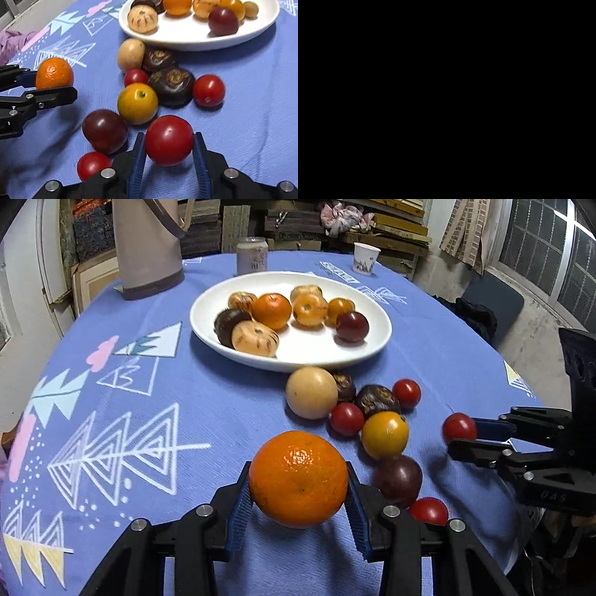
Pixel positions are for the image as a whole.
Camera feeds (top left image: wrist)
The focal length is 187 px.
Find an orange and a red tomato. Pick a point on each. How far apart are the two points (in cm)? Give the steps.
Orange: at (54, 73), depth ~ 15.5 cm
Red tomato: at (169, 139), depth ~ 10.7 cm
Offset in the image plane ~ 12.0 cm
Depth offset = 15.5 - 10.7 = 4.8 cm
Straight-line distance = sqrt(offset in the image plane**2 + depth offset**2) = sqrt(12.0**2 + 4.8**2) = 12.9 cm
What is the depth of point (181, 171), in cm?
14.0
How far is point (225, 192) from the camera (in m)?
0.067
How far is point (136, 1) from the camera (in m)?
0.266
